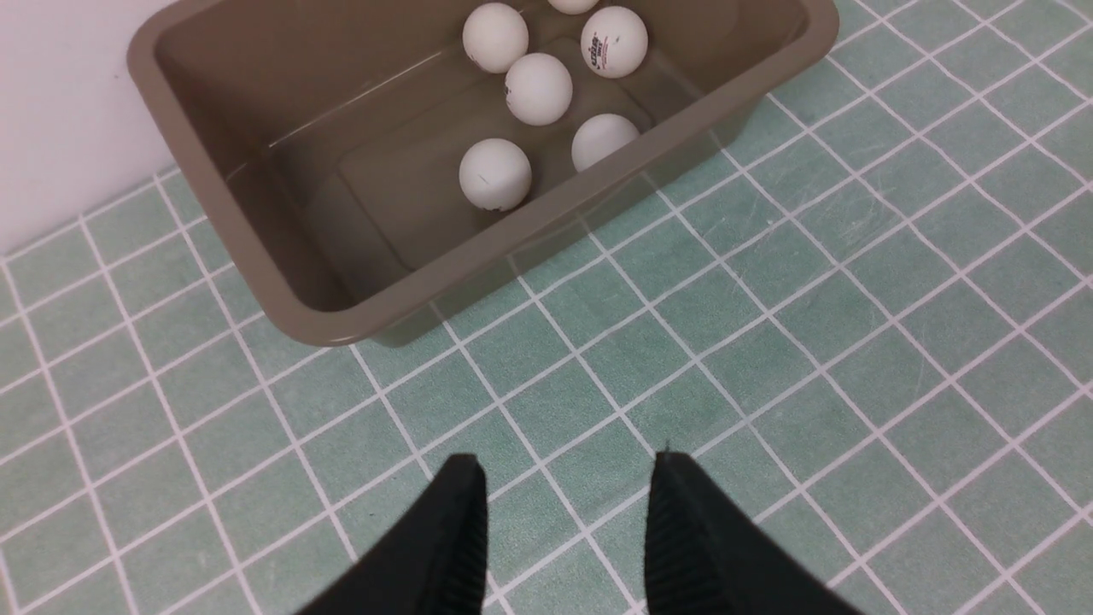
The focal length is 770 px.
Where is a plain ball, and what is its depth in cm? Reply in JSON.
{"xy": [536, 79], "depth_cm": 44.0}
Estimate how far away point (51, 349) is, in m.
0.42
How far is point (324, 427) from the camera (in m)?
0.39
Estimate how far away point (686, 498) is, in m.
0.10
